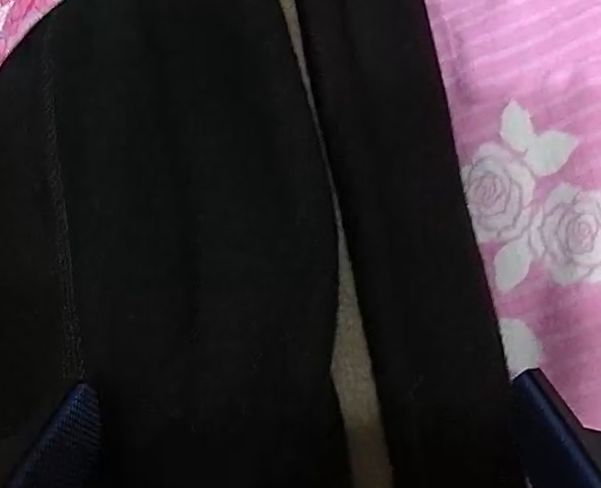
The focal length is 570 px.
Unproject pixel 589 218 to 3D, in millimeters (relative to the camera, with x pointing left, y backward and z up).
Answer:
(-64, -113, 5)

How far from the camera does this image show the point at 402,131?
0.401ft

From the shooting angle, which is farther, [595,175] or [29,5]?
[29,5]

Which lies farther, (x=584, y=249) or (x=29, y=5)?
(x=29, y=5)

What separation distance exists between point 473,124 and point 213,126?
6.3 centimetres

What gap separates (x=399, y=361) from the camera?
4.44 inches

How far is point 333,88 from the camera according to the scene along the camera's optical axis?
123 millimetres

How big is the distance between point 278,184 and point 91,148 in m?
0.06

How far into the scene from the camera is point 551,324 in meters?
0.11

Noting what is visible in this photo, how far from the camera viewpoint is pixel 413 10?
129 millimetres

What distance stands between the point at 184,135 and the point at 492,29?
0.09 meters

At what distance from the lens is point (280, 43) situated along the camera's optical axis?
0.406 ft

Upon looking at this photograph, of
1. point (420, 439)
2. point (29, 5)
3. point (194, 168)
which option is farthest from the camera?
point (29, 5)

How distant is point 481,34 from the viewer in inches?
5.39

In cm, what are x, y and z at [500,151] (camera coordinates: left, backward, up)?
(-4.8, -12.8, 2.2)

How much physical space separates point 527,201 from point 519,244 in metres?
0.01

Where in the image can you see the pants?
(166, 223)

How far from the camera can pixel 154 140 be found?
0.457ft
